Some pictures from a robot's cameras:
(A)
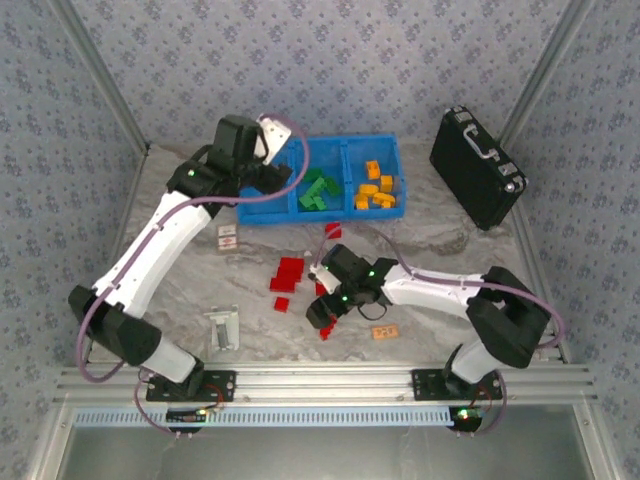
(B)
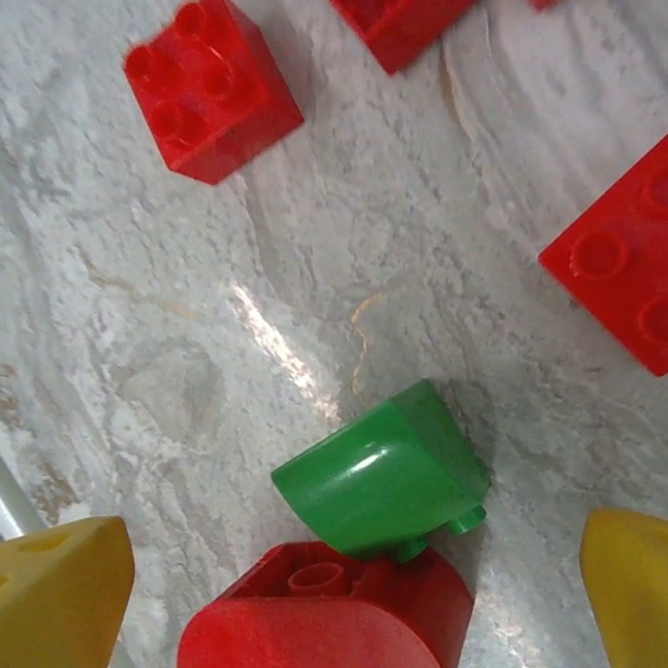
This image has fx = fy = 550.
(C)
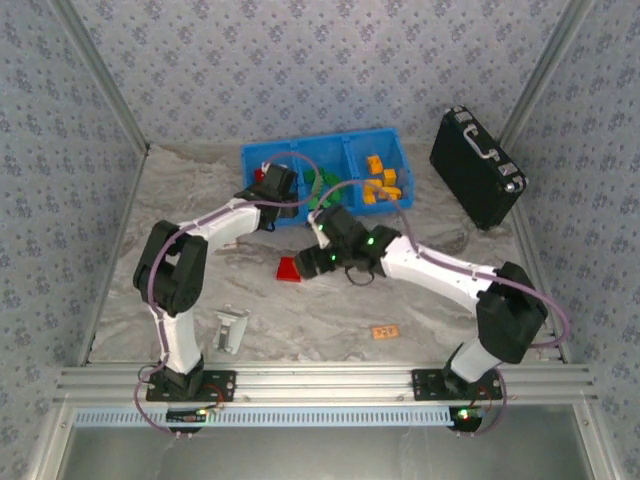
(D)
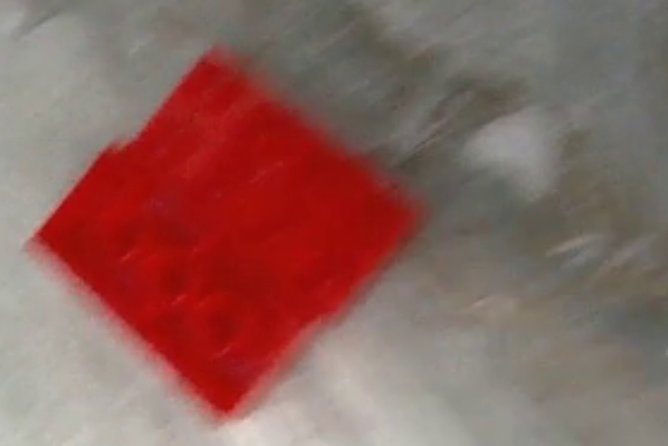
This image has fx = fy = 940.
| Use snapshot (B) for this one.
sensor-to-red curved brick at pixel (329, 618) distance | 10.6 centimeters |
